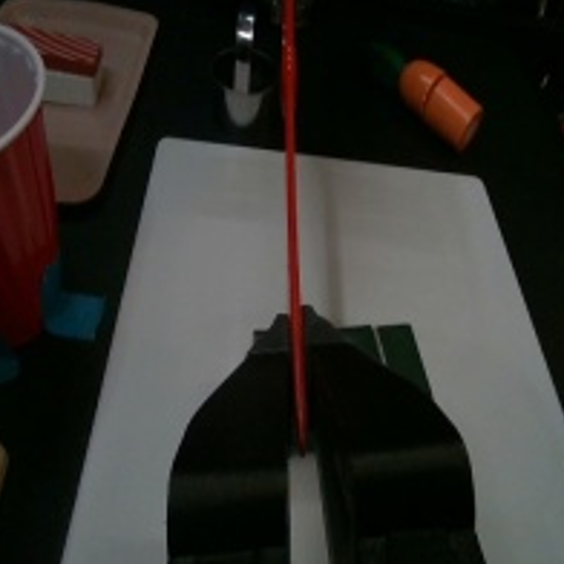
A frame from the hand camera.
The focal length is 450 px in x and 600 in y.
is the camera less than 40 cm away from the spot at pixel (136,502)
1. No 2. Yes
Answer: 2
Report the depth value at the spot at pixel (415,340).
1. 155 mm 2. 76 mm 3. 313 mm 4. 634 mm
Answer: 3
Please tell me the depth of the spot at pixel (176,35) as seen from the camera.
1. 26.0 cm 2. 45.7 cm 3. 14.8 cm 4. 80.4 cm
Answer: 2
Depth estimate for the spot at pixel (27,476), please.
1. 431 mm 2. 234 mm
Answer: 2
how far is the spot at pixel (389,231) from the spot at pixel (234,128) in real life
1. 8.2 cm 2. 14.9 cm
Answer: 2
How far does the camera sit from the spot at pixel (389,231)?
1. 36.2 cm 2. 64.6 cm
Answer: 1
